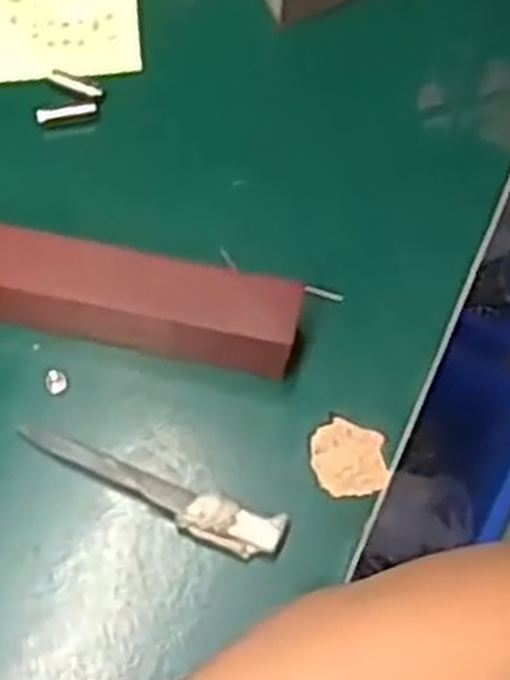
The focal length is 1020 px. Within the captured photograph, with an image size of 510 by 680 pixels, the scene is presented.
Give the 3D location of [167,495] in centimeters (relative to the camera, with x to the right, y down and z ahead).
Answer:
(-3.3, 5.8, 37.7)

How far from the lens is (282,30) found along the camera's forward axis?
474 mm

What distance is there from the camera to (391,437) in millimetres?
405

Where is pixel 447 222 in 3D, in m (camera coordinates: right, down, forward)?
(0.078, -0.047, 0.444)

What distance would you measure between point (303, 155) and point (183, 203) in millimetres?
56

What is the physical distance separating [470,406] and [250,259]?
78.6 centimetres

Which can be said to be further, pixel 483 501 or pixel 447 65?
pixel 483 501

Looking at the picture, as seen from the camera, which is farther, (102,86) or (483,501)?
(483,501)

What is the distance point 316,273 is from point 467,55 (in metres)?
0.12

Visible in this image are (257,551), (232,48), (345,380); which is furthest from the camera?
(232,48)

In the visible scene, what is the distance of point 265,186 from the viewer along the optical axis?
0.45 meters

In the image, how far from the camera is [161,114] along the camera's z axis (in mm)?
455

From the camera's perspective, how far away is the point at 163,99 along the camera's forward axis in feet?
1.50

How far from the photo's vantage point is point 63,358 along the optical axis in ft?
1.33

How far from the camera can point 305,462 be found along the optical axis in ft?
1.31

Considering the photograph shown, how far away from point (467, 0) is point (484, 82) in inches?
1.76

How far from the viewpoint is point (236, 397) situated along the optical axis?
40.4 centimetres

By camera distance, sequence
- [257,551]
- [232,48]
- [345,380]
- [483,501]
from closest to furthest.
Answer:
[257,551], [345,380], [232,48], [483,501]

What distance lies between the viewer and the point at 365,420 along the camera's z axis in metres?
0.41

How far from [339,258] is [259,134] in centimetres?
6.6

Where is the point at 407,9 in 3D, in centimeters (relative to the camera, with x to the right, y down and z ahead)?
(6.6, -14.5, 49.0)

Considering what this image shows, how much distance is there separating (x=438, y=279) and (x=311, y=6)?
13.1 cm

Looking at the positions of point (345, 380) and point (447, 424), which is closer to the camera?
point (345, 380)
